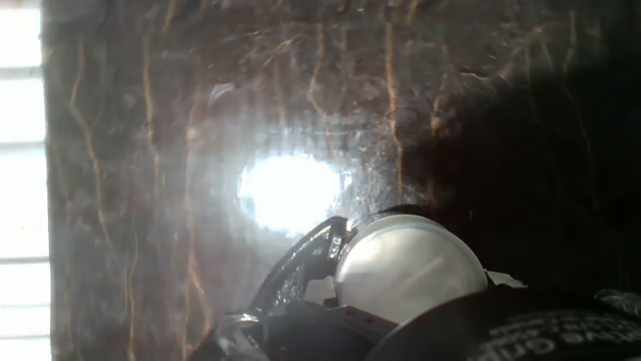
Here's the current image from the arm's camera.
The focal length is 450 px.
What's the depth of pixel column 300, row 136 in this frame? That's 27.2 cm.
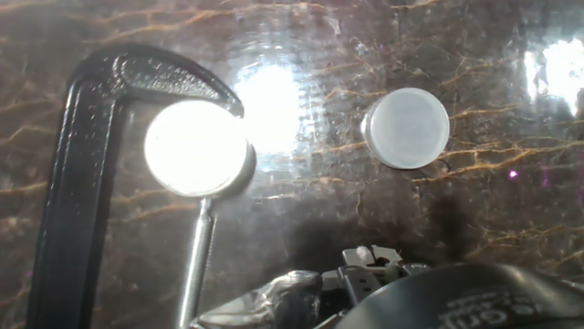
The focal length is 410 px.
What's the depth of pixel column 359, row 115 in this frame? That's 34.8 cm.
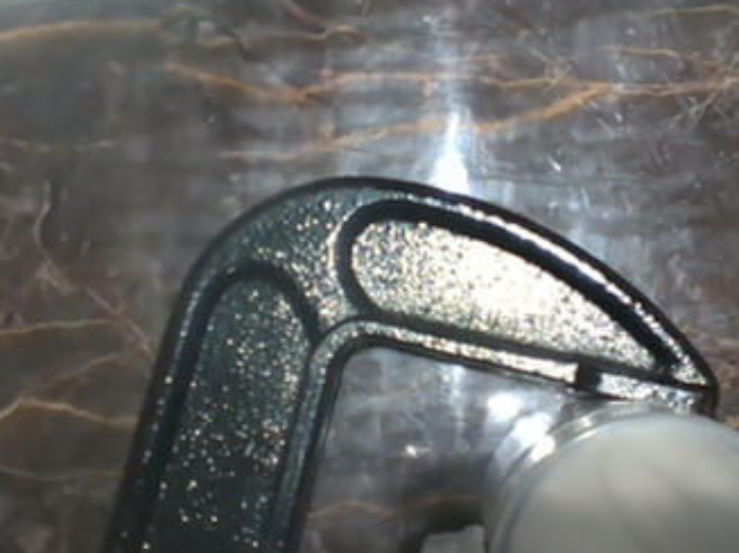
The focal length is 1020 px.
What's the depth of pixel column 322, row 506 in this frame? That's 27.2 cm.
